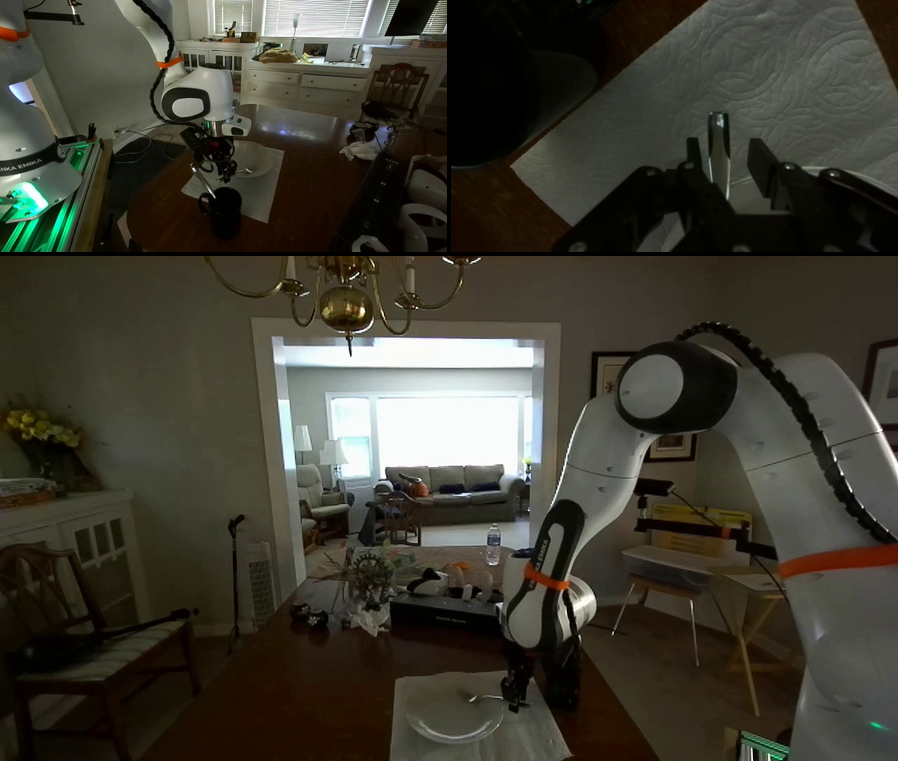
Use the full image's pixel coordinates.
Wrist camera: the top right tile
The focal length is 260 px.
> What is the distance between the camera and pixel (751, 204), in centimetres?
Approximately 20.8 cm.
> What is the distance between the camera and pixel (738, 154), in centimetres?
Approximately 20.4 cm.
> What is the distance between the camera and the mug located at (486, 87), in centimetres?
Approximately 9.7 cm.
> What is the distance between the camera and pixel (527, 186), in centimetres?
Approximately 22.8 cm.
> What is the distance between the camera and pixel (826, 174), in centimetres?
Approximately 11.8 cm.
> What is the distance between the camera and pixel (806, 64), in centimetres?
Approximately 17.7 cm.
